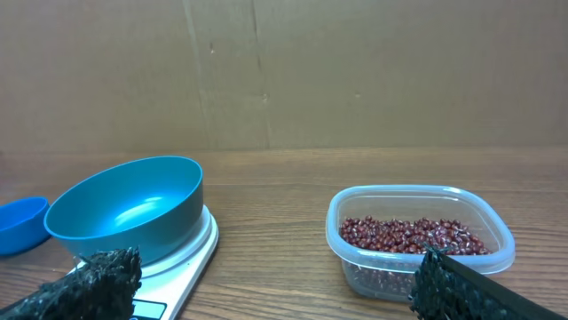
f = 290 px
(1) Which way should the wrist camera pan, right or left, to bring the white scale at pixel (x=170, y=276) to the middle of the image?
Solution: left
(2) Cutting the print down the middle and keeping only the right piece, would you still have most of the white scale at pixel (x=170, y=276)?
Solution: no
